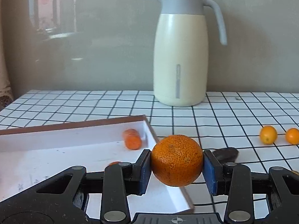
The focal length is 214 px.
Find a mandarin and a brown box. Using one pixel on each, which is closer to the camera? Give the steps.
Mandarin: pixel (177, 160), depth ≈ 12.9 cm
Brown box: pixel (69, 125), depth ≈ 32.5 cm
Depths: 12.9 < 32.5
Closer to the camera: mandarin
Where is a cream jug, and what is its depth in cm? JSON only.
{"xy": [181, 50], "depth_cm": 45.3}
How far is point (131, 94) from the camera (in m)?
0.57
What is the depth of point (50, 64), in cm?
58.4
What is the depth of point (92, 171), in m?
0.28
